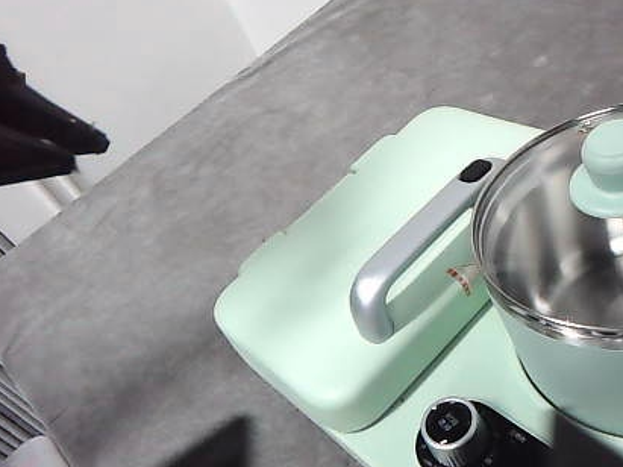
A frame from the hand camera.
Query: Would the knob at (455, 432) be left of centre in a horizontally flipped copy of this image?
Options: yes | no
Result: yes
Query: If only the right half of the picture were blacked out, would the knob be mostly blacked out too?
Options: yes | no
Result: yes
